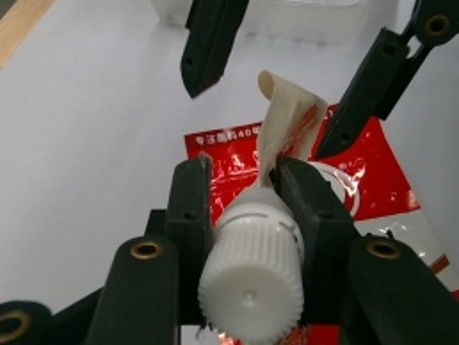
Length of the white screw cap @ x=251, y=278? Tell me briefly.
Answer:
0.034 meters.
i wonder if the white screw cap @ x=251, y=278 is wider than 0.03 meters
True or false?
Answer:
false
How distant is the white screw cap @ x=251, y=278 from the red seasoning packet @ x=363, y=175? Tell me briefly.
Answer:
Looks like 0.245 meters.
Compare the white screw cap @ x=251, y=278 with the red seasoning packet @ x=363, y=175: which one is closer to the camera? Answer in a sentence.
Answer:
The white screw cap is nearer.
